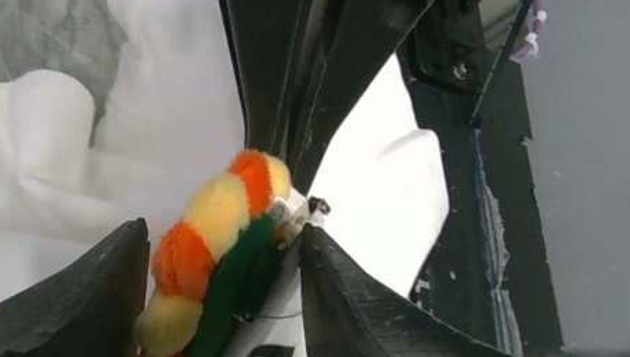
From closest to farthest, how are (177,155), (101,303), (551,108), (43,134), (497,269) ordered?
(101,303), (43,134), (177,155), (497,269), (551,108)

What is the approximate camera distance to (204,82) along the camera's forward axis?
27.9 centimetres

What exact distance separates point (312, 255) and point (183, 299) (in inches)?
1.09

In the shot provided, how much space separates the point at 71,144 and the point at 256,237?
0.151 metres

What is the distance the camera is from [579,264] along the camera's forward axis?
0.431m

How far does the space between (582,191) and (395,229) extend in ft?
0.660

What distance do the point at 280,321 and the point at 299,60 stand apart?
6.5 centimetres

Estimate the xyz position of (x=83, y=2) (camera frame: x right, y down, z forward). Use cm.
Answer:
(-11.4, -8.7, 28.2)

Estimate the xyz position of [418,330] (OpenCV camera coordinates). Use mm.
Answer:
(14, 21, 86)

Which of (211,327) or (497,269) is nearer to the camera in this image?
(211,327)

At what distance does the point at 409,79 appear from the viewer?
40.0 centimetres

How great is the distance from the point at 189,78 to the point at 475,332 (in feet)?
0.714

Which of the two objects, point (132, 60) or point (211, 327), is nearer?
point (211, 327)

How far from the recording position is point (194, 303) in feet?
0.400

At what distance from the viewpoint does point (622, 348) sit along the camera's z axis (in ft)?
1.446

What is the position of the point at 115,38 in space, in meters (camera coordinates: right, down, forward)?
(-0.099, -0.070, 0.286)

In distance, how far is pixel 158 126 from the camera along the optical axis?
0.894 feet

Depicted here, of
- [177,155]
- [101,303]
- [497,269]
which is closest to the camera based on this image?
[101,303]

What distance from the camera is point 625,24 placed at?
0.618m

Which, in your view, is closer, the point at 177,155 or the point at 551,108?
the point at 177,155

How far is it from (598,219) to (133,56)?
0.360 m

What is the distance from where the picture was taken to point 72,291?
0.305 feet

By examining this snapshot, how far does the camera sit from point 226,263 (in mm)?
126
